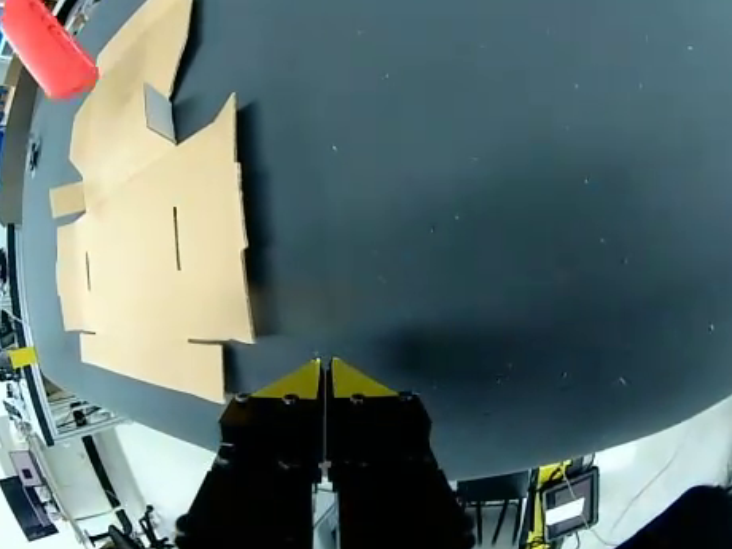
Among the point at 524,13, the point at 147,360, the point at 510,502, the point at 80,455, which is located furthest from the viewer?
the point at 80,455

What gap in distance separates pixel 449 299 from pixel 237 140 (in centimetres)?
14.8

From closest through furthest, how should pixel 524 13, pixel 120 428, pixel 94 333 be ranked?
pixel 524 13
pixel 94 333
pixel 120 428

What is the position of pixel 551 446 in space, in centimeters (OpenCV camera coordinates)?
(8.7, 8.0, 12.3)

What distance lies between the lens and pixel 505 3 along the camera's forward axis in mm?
112

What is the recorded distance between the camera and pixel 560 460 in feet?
0.40

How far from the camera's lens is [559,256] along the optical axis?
120mm

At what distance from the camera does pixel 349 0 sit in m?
0.14

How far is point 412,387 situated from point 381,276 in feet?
0.17

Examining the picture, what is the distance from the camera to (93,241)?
27.0 cm

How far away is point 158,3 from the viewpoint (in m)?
0.21

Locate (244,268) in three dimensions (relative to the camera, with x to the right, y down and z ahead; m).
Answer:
(-0.061, -0.003, 0.162)

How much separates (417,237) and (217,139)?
136mm

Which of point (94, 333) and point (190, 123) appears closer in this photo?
point (190, 123)

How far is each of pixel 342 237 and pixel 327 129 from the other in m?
0.06

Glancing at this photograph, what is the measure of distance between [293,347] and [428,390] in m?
0.07

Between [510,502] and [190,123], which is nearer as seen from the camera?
[190,123]

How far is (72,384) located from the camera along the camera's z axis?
0.35m

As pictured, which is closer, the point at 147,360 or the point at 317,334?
the point at 317,334

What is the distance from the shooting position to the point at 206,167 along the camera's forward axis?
0.19 m

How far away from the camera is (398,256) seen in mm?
146

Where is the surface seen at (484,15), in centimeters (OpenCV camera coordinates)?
(6.2, -12.1, 11.8)

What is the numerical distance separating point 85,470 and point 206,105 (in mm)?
3757
